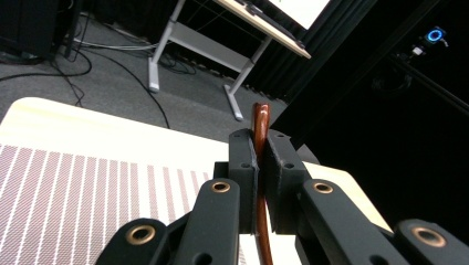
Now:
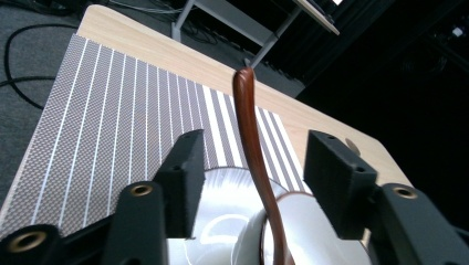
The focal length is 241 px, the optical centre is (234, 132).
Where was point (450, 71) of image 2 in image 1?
[416, 87]
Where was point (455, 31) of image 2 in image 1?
[415, 50]
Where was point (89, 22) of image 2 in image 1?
[13, 122]
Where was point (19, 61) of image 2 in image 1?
out of view
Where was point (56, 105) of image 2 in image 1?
out of view
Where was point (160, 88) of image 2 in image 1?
[89, 182]
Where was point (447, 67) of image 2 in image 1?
[413, 84]
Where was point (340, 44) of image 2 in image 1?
[315, 64]
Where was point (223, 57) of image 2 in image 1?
[203, 86]
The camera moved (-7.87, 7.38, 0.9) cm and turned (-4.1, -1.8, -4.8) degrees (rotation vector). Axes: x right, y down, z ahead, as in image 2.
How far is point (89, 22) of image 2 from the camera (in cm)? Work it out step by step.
Match in image 1: (13, 122)
Lens distortion: small
With the camera's turn undone = (13, 122) rotated by (4.1, 1.8, 4.8) degrees = (27, 87)
Disparity in y = 87 - 22 = 65 px
Pixels from centre = 87 - 132 = -45 px
Depth = (focal length * move down - pixels from centre * move ahead) / disparity = (241 * 7.38 - (-45) * 0.9) / 65 = (1778.58 - (-40.5)) / 65 = 1819.08 / 65 = 28.0 cm
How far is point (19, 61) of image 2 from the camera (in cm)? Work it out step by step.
Match in image 1: out of view, so can't triangulate
Depth ~ 93.3 cm
